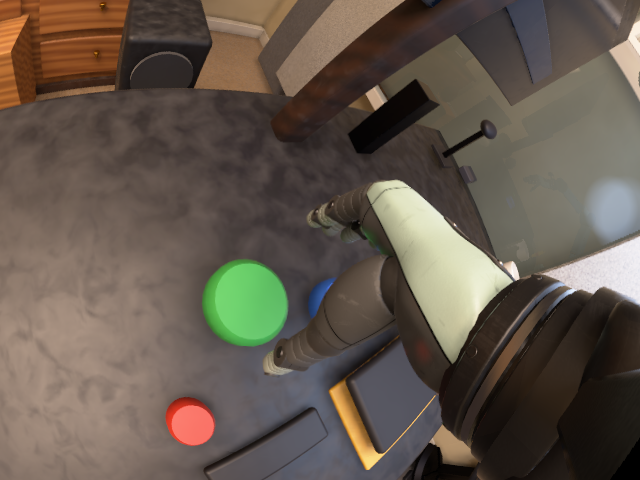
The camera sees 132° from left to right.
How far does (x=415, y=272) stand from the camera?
84mm

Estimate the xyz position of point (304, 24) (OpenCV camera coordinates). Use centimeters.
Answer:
(-8.8, -121.7, 124.2)

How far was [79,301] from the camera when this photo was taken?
199 millimetres

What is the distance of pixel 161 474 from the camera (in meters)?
0.180

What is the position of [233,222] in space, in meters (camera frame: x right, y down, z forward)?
(-0.108, -0.022, 0.336)

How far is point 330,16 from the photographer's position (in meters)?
1.068

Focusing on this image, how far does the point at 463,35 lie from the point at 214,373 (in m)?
0.496

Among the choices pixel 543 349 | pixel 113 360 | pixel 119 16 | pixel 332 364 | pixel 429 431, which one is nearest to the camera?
pixel 543 349

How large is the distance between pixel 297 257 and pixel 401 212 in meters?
0.279

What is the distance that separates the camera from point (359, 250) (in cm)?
45.4

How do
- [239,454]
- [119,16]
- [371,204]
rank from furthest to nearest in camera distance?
[119,16] > [239,454] > [371,204]

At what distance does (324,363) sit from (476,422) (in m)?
0.319

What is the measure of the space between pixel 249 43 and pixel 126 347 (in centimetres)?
214.0

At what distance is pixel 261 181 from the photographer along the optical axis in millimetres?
383

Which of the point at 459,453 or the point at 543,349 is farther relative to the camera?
the point at 459,453

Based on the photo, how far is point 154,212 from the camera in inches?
10.94

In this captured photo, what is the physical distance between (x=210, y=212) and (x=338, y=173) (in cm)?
25.1

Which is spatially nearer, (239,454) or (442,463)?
(239,454)

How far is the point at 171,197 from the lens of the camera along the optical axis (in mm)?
296

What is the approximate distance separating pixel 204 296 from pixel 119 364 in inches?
4.72

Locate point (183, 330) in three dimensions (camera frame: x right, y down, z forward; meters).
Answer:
(-0.144, 0.095, 0.258)

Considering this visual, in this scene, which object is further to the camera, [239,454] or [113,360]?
[239,454]

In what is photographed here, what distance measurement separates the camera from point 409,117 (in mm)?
452
